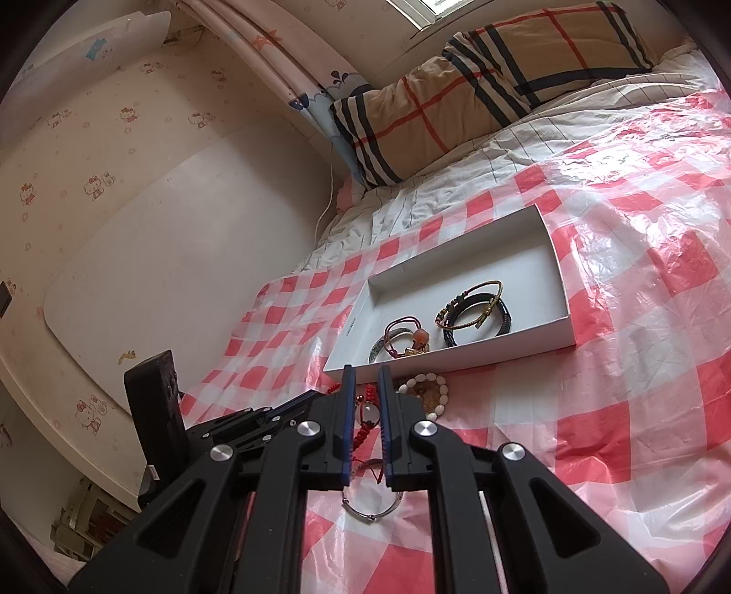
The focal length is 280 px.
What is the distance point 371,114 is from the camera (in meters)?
0.80

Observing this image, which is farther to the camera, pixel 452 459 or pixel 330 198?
pixel 330 198

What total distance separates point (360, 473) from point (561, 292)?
256mm

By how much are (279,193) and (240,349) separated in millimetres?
678

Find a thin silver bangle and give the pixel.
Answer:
[370, 512]

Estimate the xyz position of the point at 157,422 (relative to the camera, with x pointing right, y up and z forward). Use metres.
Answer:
(-0.133, -0.074, 0.131)

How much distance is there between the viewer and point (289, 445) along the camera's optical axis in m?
0.07

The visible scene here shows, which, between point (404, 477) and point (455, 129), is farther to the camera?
point (455, 129)

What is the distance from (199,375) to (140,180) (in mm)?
709

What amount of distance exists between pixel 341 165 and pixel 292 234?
0.45 m

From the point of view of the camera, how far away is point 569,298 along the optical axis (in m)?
0.21

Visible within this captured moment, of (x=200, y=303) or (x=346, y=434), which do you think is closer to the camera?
(x=346, y=434)

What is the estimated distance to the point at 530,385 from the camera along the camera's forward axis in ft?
0.62

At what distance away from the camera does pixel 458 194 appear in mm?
577

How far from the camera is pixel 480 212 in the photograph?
448 millimetres

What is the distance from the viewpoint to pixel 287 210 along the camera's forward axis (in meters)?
1.06

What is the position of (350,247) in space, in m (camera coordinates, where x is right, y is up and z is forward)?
(-0.048, 0.171, 0.803)

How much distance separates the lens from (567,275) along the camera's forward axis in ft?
0.73
